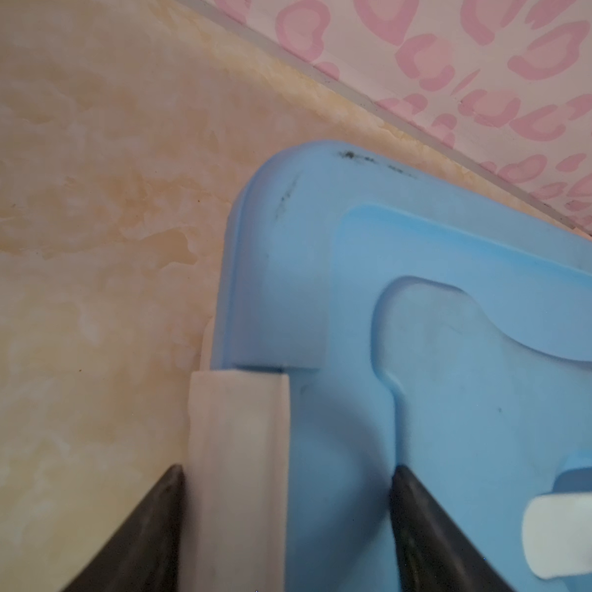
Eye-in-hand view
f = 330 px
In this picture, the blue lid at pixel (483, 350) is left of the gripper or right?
right
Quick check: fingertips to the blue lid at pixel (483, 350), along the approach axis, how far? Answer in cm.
4.2 centimetres
